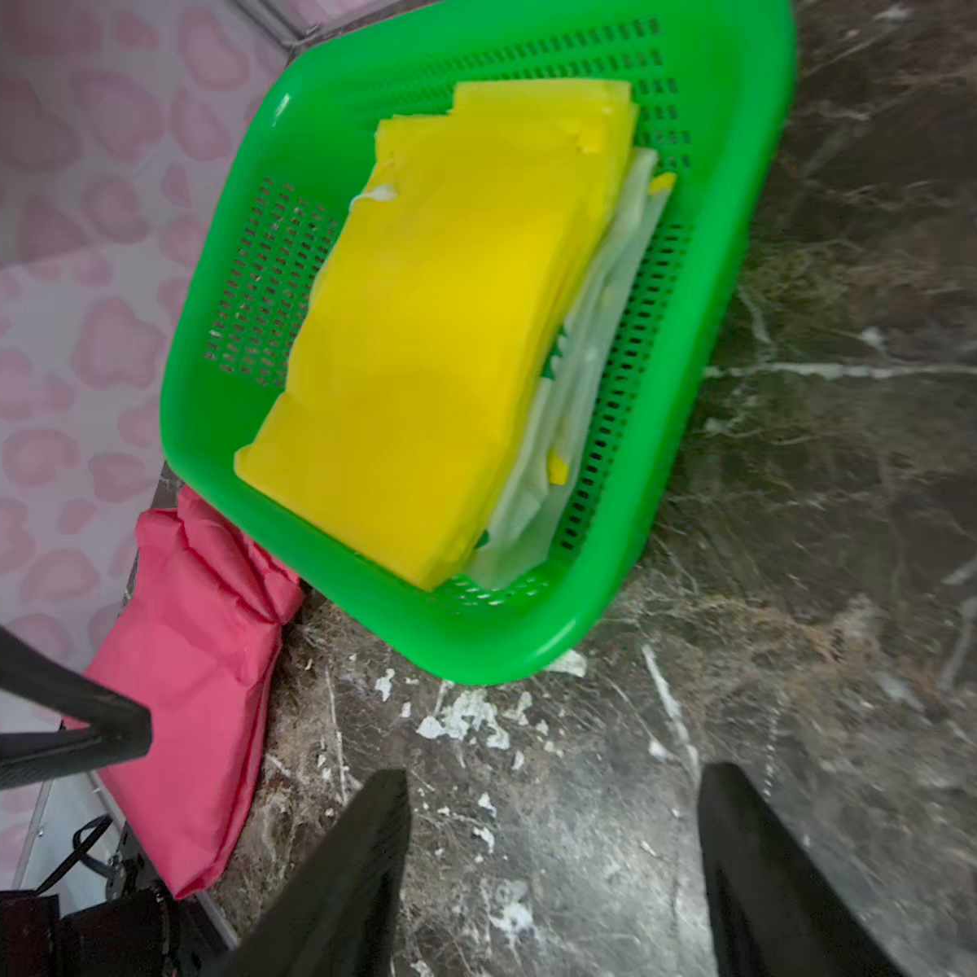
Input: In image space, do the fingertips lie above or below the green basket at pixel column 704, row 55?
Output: The fingertips appear below the green basket at pixel column 704, row 55 in the frame.
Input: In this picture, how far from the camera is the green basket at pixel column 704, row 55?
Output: I'd estimate 0.216 metres.
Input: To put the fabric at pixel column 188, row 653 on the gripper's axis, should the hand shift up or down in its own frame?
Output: Go down.
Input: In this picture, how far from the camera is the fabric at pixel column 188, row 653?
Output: I'd estimate 0.417 metres.
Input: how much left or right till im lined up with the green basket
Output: 0.062 metres right, approximately.
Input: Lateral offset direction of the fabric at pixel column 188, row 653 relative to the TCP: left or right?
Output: Left.
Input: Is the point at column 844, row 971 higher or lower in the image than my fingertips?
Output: The point at column 844, row 971 is lower in the image.
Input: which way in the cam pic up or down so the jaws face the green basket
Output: Up, as the camera sees it.
